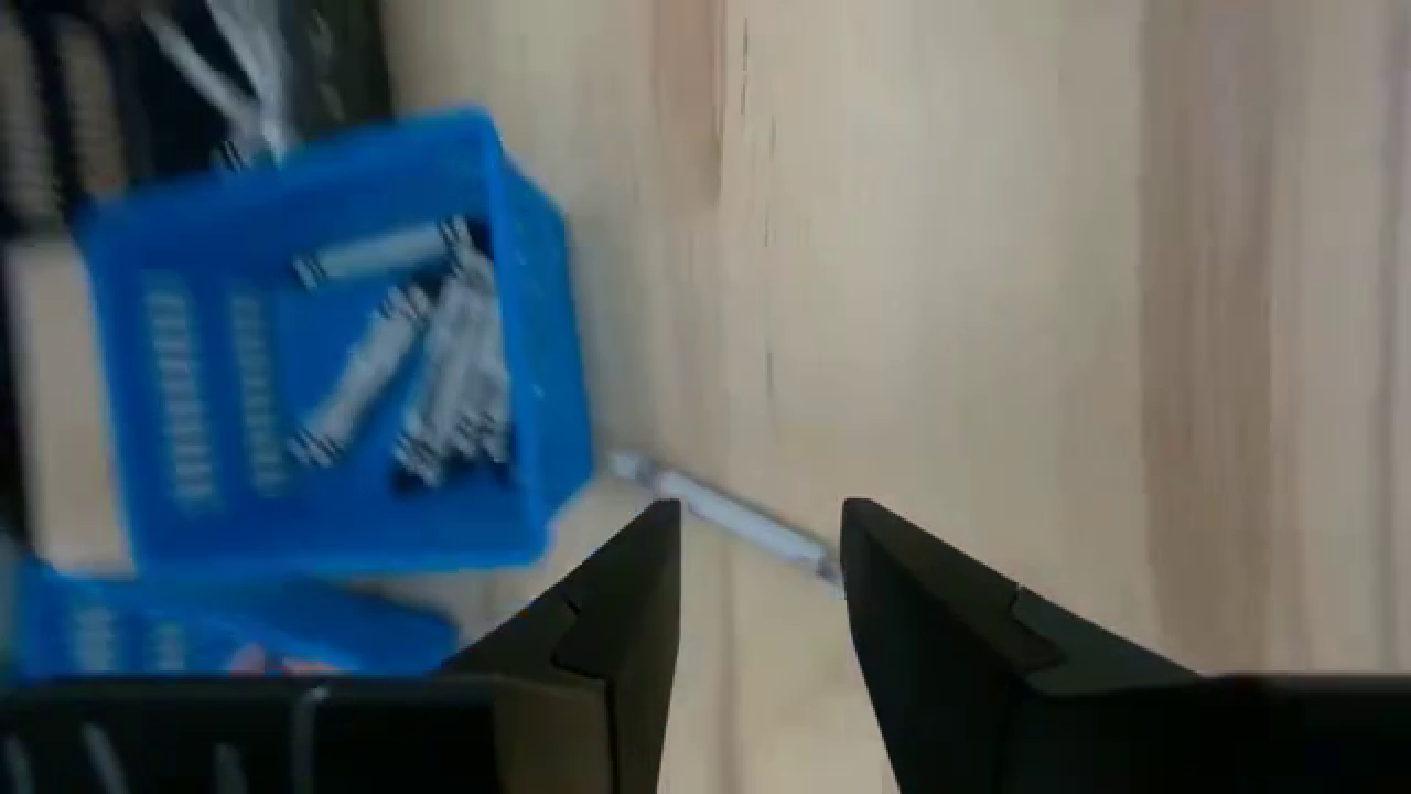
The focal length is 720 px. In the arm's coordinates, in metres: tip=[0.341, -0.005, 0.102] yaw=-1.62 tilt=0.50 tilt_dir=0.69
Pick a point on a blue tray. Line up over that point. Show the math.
Blue tray: pixel (133, 420)
Spot straight below the gripper: (864, 466)
Error right in the image ≈ -0.217 m
Error up in the image ≈ 0.011 m
Image right, in the arm's axes = (cos(yaw), sin(yaw)) = (cos(-1.62), sin(-1.62)) = (-0.049, -0.999)
Image up, in the arm's axes = (-sin(yaw), cos(yaw)) = (0.999, -0.049)
Move = error right * image right + error up * image up = -0.217 * (-0.049, -0.999) + 0.011 * (0.999, -0.049) = (0.022, 0.216) m
Target = tip + move = (0.341, -0.005) + (0.022, 0.216) = (0.363, 0.211) m
Distance to move = sqrt(0.022^2 + 0.216^2) = 0.217 m
Lined up before moving (within 0.02 m)? 0.217 >= 0.02, so no
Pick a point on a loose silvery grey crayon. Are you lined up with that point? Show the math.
Loose silvery grey crayon: pixel (717, 512)
Spot straight below the gripper: (864, 466)
Error right in the image ≈ -0.044 m
Error up in the image ≈ -0.016 m
Image right, in the arm's axes = (cos(yaw), sin(yaw)) = (cos(-1.62), sin(-1.62)) = (-0.049, -0.999)
Image up, in the arm's axes = (-sin(yaw), cos(yaw)) = (0.999, -0.049)
Move = error right * image right + error up * image up = -0.044 * (-0.049, -0.999) + (-0.016) * (0.999, -0.049) = (-0.014, 0.045) m
Target = tip + move = (0.341, -0.005) + (-0.014, 0.045) = (0.327, 0.040) m
Distance to move = sqrt((-0.014)^2 + 0.045^2) = 0.047 m
Lined up (within 0.02 m)? 0.047 >= 0.02, so no
